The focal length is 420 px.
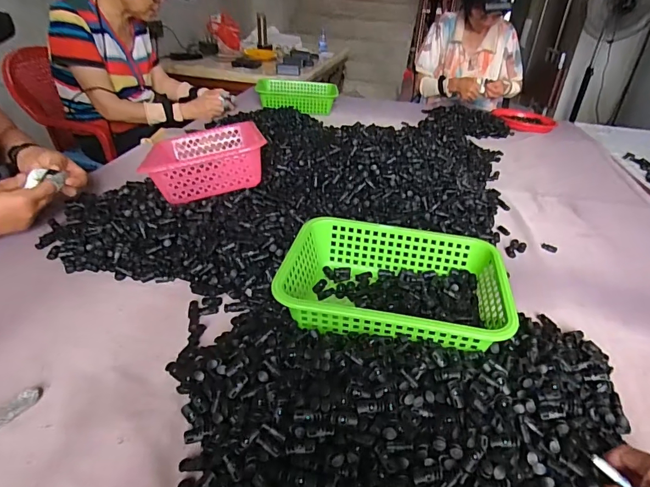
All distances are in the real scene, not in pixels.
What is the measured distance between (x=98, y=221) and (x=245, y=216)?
0.798ft

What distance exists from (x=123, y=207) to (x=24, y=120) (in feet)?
3.204

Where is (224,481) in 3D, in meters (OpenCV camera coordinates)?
(-0.088, 0.212, 0.378)

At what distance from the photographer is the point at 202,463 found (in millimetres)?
397

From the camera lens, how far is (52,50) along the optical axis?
130.4cm

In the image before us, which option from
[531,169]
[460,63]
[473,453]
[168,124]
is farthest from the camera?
[460,63]

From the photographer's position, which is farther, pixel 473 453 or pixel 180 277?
pixel 180 277

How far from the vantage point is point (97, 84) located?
53.10 inches

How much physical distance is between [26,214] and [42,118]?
0.933 metres

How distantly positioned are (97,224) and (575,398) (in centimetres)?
74.2

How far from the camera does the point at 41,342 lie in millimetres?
537

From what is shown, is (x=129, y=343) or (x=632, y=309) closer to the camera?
(x=129, y=343)

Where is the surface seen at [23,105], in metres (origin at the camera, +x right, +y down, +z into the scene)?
(-0.966, -0.446, 1.419)

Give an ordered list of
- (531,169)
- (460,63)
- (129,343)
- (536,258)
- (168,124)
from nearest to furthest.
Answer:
(129,343) < (536,258) < (531,169) < (168,124) < (460,63)

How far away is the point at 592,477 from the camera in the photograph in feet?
1.245

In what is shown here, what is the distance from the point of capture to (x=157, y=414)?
0.438 metres

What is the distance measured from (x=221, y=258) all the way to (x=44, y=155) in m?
0.423

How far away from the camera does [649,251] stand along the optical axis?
0.795 metres

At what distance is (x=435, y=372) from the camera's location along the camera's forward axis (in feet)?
1.440

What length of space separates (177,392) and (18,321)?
0.267 meters

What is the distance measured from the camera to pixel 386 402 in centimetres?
40.8

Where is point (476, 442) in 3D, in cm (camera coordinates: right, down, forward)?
(14.2, 18.5, 37.7)

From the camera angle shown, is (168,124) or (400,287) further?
(168,124)
